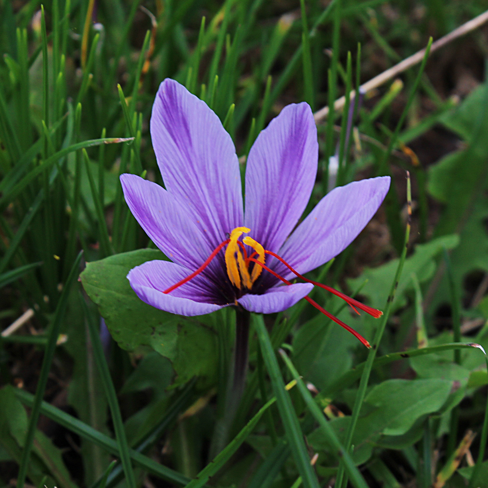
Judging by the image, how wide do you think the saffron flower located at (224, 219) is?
46 millimeters
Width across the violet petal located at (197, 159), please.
15 millimeters
